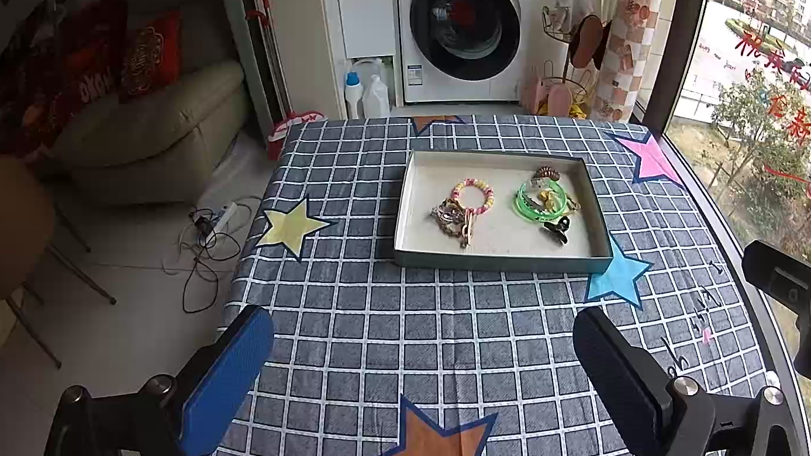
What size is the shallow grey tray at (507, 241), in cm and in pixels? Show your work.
True span ≈ 30.2 cm
Opposite edges: (399, 207), (603, 215)
Apparent span = sqrt((603 - 399)^2 + (215 - 207)^2) = 204 px
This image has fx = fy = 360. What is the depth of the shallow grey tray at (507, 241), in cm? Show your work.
Depth = focal length * true span / apparent span = 360 * 30.2 / 204 = 53.3 cm
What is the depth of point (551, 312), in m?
0.409
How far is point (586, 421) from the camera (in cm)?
31.0
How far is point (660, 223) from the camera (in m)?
0.496
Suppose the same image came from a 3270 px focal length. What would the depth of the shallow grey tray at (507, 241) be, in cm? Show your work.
Depth = focal length * true span / apparent span = 3270 * 30.2 / 204 = 484.1 cm
